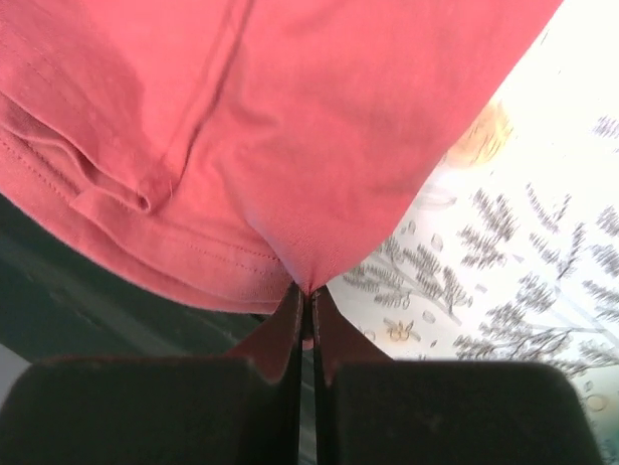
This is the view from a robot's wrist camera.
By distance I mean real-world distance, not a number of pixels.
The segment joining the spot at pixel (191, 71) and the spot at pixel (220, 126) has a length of 26 mm.
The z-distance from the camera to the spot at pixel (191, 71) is 170 mm.
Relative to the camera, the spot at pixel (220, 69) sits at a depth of 167 mm.
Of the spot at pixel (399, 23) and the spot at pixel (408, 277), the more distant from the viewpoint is the spot at pixel (408, 277).
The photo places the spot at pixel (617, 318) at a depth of 167 mm.
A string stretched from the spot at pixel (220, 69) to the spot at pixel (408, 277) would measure 123 mm.
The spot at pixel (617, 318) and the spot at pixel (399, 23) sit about 154 mm from each other.
